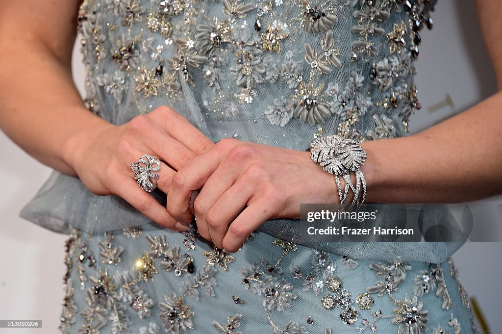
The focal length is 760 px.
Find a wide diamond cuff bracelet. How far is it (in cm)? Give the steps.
Position in the image: (342, 165)
Edges: (326, 136), (362, 203)
Span in pixels = sqrt((362 - 326)^2 + (203 - 136)^2) = 76 px
Physical span: about 6.6 cm
Depth = focal length * physical span / span in pixels = 760 * 6.6 / 76 = 66.0 cm
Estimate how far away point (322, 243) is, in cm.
70.0
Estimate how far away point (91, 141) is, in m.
0.747
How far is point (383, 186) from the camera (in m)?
0.678
